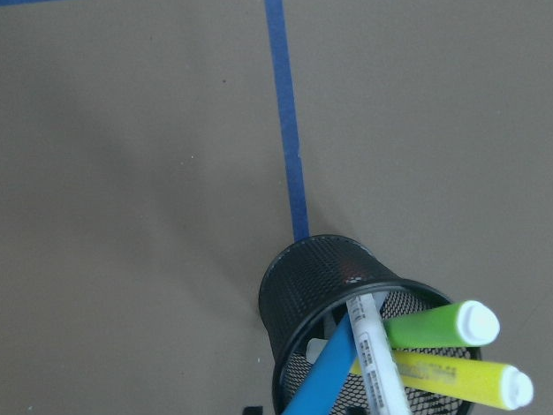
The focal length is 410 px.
From the camera's point of view, which is nearer: the blue pen seen at (326,376) or point (438,73)?
Answer: the blue pen seen at (326,376)
So which is further, point (357,131) or the cup seen at (326,284)?
Answer: point (357,131)
distance from camera to point (93,17)? (in mm)
Answer: 219 mm
distance camera point (3,405)
(in mm)
Answer: 247 mm
